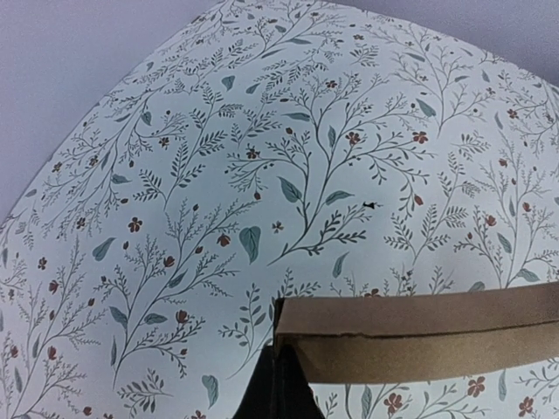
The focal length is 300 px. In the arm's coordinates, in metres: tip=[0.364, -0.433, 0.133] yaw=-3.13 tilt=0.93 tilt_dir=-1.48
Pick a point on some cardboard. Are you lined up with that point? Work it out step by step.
Cardboard: pixel (422, 338)
Where the gripper would land, going straight down: (297, 354)
Gap right in the image ≈ 0.049 m
Gap up in the image ≈ 0.003 m
Image right, in the arm's axes = (cos(yaw), sin(yaw)) = (cos(-3.13), sin(-3.13)) = (-1.000, -0.012)
Image up, in the arm's axes = (-sin(yaw), cos(yaw)) = (0.012, -1.000)
Move = gap right · image right + gap up · image up = 0.049 · (-1.000, -0.012) + 0.003 · (0.012, -1.000) = (-0.049, -0.004) m
Target = tip + move = (0.364, -0.433) + (-0.049, -0.004) = (0.315, -0.437) m
Length of the move = √((-0.049)² + (-0.004)²) = 0.049 m
Lined up (within 0.02 m)? 0.049 ≥ 0.02, so no
